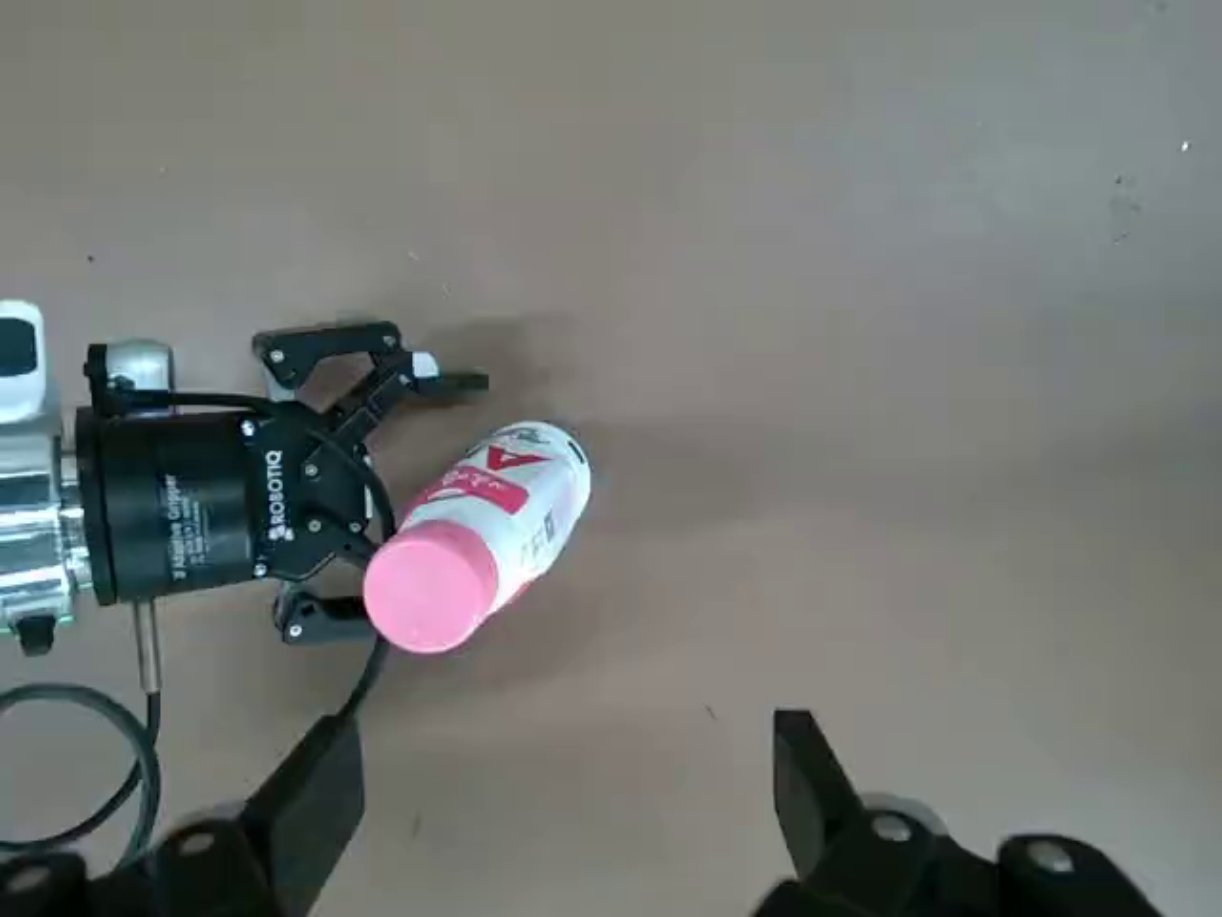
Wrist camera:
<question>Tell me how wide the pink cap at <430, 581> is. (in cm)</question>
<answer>4.1 cm.</answer>
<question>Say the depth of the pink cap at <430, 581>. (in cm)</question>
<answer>22.0 cm.</answer>
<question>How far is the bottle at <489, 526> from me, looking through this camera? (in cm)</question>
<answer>24.4 cm.</answer>
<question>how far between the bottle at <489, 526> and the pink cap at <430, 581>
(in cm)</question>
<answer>3.1 cm.</answer>
